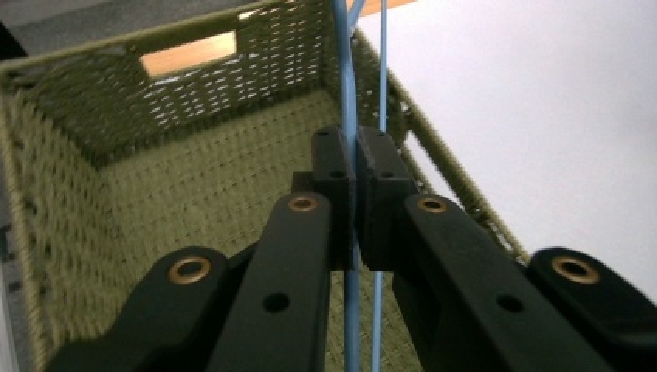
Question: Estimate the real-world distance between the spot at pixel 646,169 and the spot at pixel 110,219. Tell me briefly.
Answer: Straight line: 22.0 inches.

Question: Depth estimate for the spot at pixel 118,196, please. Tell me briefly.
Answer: Close to 12.1 inches.

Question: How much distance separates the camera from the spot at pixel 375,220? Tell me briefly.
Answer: Depth: 3.5 inches.

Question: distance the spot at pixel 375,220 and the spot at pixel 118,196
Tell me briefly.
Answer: 11.8 inches

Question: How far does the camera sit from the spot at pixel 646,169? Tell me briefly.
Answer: 14.8 inches from the camera.

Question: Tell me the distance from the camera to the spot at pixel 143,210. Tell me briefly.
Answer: Looks like 12.0 inches.

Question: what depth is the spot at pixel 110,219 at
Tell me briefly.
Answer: About 11.6 inches from the camera.

